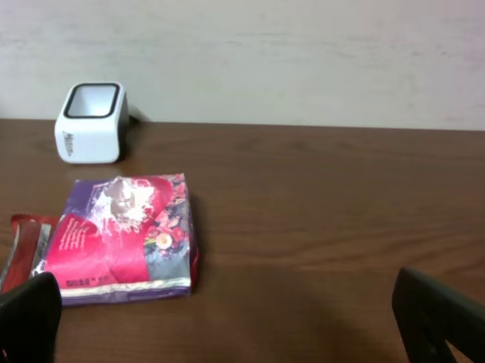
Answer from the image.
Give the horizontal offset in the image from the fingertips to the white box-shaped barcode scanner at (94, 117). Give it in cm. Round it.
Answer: The left-right offset of the white box-shaped barcode scanner at (94, 117) with respect to the end effector is 18 centimeters left.
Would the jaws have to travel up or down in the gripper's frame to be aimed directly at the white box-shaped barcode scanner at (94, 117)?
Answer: For pointing at the white box-shaped barcode scanner at (94, 117), the required vertical shift in the end effector's frame is down.
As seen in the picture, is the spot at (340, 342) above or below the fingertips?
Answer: The spot at (340, 342) appears below the fingertips in the picture.
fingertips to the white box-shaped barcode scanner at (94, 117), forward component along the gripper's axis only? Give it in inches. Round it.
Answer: Along the gripper's pointing direction, the white box-shaped barcode scanner at (94, 117) lies ahead of the fingertips by 15 inches.
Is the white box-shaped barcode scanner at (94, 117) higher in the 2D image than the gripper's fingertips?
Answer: Yes.
